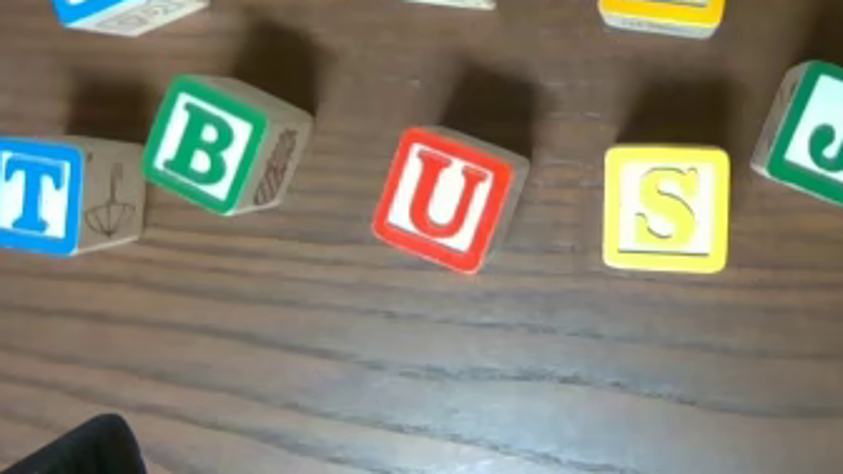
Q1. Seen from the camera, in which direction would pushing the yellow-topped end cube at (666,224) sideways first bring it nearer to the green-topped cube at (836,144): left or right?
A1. right

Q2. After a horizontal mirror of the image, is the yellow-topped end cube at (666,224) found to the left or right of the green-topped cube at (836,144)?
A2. right

